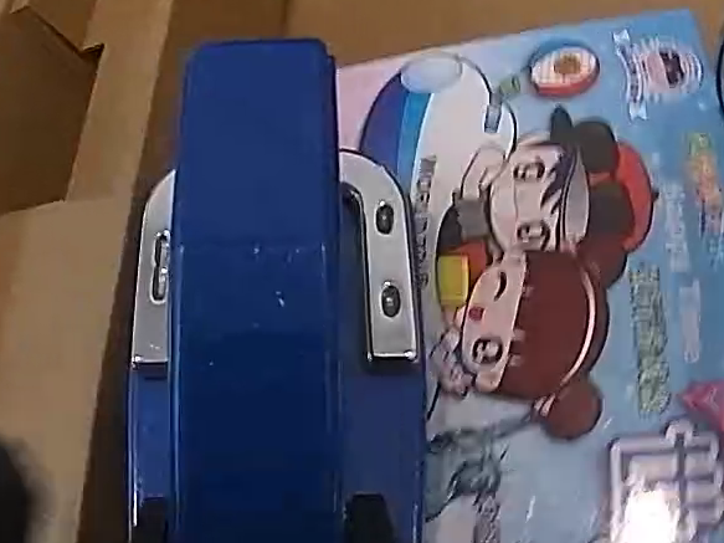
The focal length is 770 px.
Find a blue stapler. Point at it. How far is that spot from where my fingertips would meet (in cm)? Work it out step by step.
Where the fingertips would meet: at (268, 527), depth ≈ 12.9 cm
Blue stapler: at (272, 317), depth ≈ 11.8 cm
Forward = object depth - fingertip depth = 11.8 - 12.9 = -1.1 cm
Right of the fingertips ≈ 0.1 cm
Down from the fingertips ≈ -3.6 cm
Distance = √(forward² + right² + down²) = √((-1.1)² + 0.1² + (-3.6)²) = 3.8 cm
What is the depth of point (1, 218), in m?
0.193
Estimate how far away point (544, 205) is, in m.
0.151
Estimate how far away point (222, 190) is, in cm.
12.4
